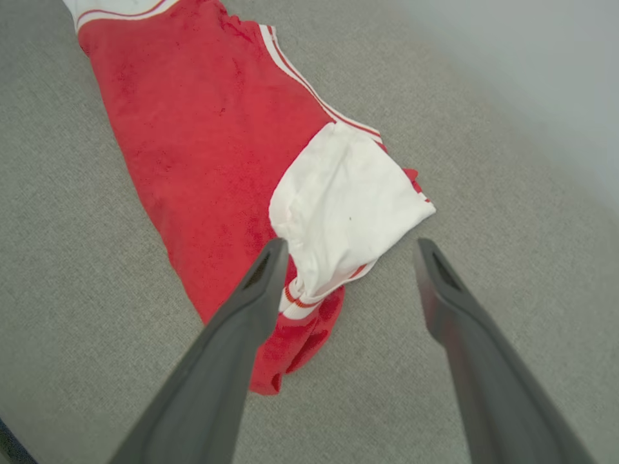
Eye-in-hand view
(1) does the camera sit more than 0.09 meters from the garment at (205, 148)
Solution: Yes.
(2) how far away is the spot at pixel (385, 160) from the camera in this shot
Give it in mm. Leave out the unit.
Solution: 247
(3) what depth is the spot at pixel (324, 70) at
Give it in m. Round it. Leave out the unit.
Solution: 0.30
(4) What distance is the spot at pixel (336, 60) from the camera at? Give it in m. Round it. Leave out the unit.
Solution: 0.31
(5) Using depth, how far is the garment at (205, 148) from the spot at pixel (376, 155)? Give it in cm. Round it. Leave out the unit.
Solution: 13
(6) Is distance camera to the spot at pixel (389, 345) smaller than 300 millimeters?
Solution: Yes.
